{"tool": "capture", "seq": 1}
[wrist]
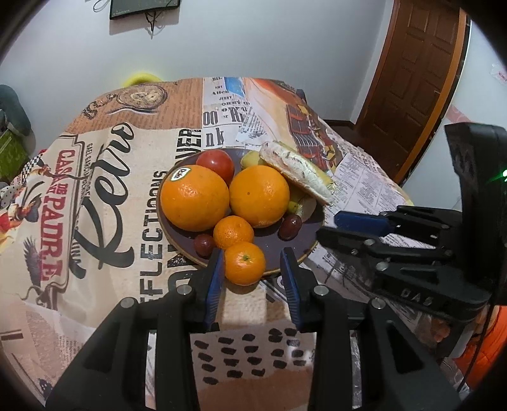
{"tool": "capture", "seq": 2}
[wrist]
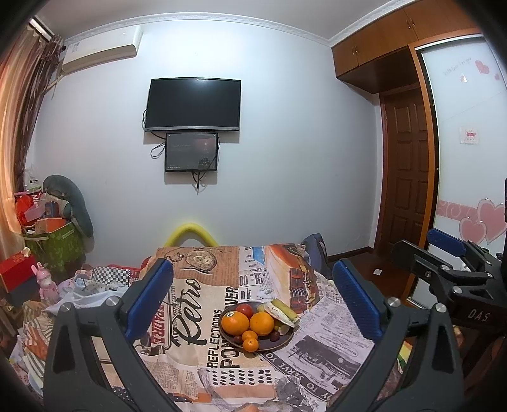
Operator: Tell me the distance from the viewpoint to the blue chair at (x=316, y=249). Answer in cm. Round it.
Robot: About 162 cm from the camera.
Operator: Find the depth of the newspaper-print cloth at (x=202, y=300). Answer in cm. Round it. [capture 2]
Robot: I'd say 53 cm.
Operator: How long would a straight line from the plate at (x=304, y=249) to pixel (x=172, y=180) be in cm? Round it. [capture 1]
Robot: Looks like 14 cm.
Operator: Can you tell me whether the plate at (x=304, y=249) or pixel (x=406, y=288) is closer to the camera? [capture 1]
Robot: The closer one is pixel (x=406, y=288).
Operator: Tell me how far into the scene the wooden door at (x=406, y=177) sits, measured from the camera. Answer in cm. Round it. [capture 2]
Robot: 161 cm or so.
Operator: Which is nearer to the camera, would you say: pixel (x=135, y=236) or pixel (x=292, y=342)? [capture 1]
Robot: Should be pixel (x=292, y=342).
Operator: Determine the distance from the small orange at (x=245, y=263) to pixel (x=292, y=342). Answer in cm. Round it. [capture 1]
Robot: About 9 cm apart.
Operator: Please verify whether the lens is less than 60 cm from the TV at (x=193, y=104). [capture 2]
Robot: no
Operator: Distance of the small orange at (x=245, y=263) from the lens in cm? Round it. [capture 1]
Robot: Its depth is about 14 cm.
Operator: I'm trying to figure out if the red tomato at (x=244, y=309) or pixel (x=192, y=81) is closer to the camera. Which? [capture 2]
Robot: The red tomato at (x=244, y=309), it seems.
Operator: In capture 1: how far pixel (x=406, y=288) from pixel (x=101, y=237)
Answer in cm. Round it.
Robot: Straight line: 27 cm.
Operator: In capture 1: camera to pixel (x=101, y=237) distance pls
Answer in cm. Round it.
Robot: Around 17 cm.
